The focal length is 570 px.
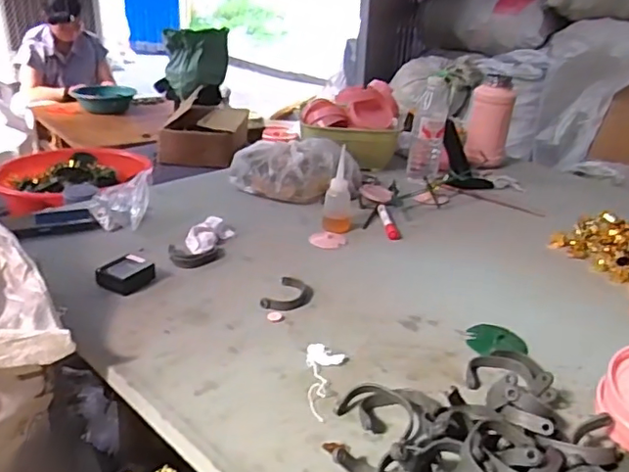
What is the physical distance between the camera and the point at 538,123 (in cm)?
263.3

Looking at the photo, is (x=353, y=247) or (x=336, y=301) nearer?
(x=336, y=301)

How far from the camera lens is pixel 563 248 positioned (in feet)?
3.21

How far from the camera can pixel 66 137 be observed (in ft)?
7.63

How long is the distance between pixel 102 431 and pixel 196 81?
4.140 ft

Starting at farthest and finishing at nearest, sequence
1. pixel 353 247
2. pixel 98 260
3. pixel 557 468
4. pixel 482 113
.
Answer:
pixel 482 113, pixel 353 247, pixel 98 260, pixel 557 468

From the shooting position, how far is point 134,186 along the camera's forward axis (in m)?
0.94

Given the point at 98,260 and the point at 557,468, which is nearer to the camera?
the point at 557,468

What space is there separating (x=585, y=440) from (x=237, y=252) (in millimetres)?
550

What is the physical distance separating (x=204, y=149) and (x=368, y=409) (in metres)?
1.31

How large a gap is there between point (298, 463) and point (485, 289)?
1.475 ft

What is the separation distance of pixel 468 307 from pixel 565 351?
5.63 inches

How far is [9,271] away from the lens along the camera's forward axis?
2.161ft

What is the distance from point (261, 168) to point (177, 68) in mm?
1147

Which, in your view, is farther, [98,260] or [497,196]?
[497,196]

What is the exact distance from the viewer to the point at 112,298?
77.1 centimetres

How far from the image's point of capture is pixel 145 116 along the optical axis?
97.82 inches

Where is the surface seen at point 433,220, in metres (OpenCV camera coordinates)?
(0.226, -0.029, 1.077)

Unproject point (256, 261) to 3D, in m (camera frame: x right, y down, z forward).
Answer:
(-0.089, 0.040, 0.878)

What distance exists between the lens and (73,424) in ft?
4.33

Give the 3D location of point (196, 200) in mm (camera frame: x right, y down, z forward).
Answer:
(-224, -68, 1077)

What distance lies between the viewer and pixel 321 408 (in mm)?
602

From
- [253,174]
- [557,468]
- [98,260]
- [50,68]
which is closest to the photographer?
[557,468]
